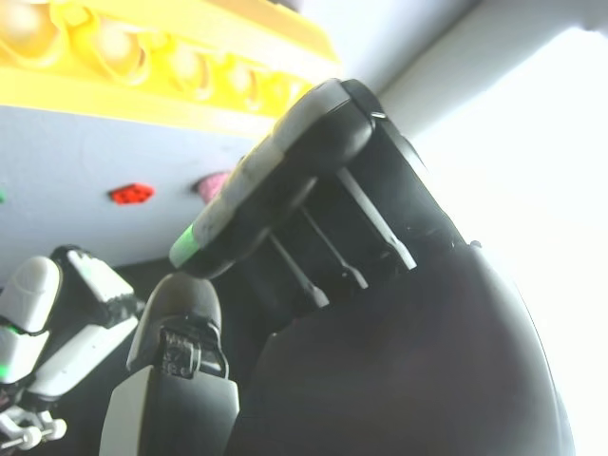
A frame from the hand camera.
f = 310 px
Relative to the camera, the spot at [161, 166] sits at a depth of 338 millimeters.
Of the spot at [182, 177] and the spot at [522, 128], nearest the camera position is the spot at [522, 128].
The z-distance from the camera to the spot at [56, 132] is 236 millimeters.
